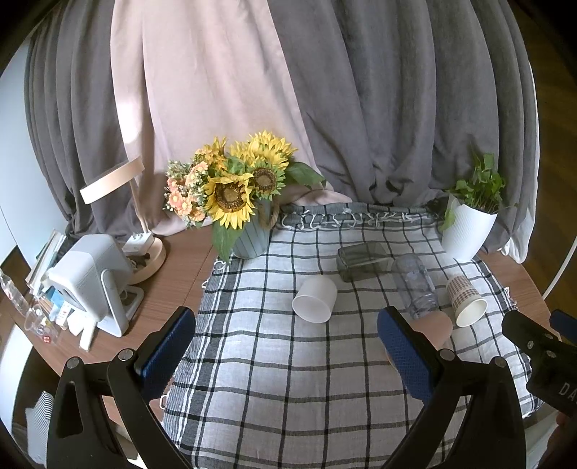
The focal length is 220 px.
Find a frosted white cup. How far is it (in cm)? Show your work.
Location: (313, 303)
Edges: (305, 320), (327, 276)
Apparent span = sqrt((327 - 305)^2 + (320 - 276)^2) = 49 px
True span: about 8.5 cm
Depth = focal length * true span / apparent span = 220 * 8.5 / 49 = 38.2 cm
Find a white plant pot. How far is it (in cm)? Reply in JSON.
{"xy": [463, 238], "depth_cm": 40.3}
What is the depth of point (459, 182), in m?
0.349
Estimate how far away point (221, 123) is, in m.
0.466
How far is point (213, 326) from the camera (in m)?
0.380
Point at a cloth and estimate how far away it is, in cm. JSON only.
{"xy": [269, 388], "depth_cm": 28.4}
